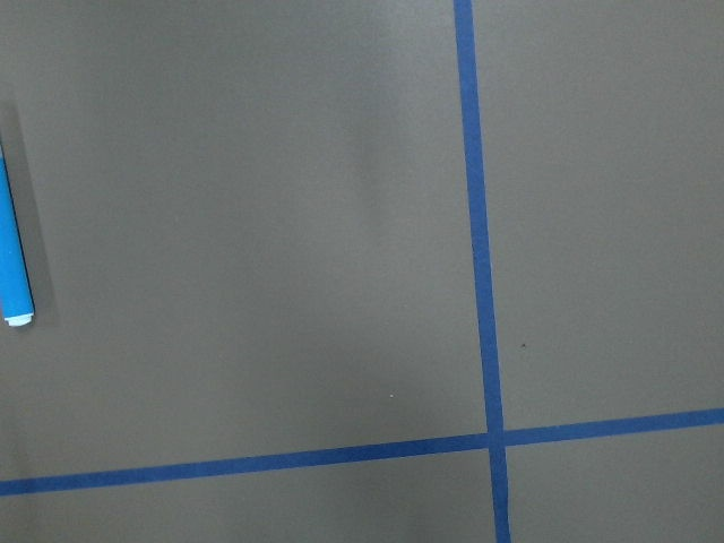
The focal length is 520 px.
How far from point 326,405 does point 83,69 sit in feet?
0.799

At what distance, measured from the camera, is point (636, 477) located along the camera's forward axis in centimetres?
32.4

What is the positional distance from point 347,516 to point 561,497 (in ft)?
0.441

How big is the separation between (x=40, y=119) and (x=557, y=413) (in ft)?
1.163

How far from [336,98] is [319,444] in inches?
8.19

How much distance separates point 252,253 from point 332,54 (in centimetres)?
12.4

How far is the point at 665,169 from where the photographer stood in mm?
303

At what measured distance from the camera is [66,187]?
308 millimetres

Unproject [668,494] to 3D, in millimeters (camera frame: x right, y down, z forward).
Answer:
(191, 141, 325)

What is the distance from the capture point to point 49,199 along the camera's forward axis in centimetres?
30.8

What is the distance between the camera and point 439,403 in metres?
0.320

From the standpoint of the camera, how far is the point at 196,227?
0.309 m

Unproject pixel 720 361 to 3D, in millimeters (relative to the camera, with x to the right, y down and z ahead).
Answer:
(217, 56, 315)

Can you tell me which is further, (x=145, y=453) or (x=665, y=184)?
(x=145, y=453)

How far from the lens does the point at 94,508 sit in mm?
329

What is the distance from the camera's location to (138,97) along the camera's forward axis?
0.302 m

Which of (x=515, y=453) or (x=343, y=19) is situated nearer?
(x=343, y=19)

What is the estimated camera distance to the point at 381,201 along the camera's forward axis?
30.7 centimetres

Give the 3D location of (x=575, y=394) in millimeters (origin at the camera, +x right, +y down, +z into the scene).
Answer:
(130, 76, 318)

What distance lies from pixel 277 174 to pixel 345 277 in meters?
0.072

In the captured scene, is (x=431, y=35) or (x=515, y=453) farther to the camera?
(x=515, y=453)
